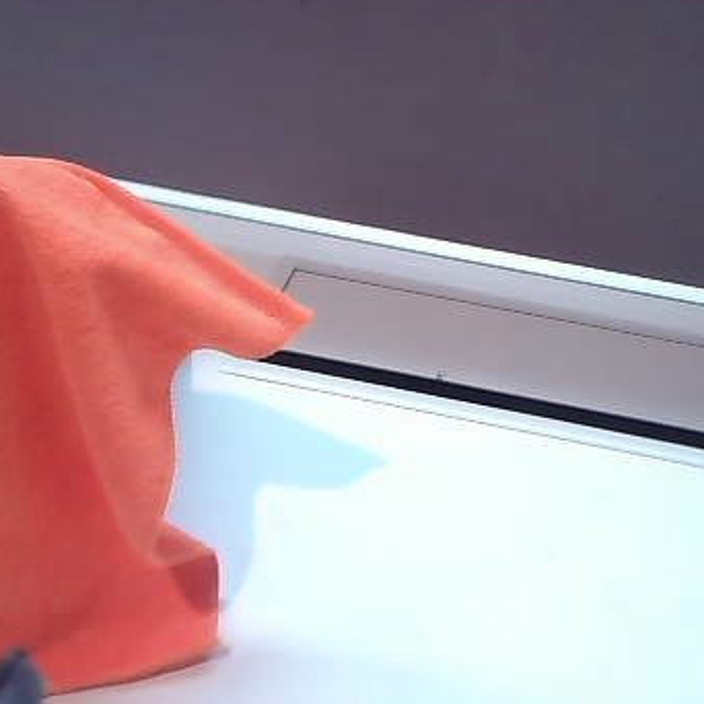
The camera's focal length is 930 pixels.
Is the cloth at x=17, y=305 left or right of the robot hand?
Left.
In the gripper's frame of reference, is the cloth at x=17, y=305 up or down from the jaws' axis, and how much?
Down: 104 mm.
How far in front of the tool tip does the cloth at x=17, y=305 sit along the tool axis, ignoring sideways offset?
232 mm.
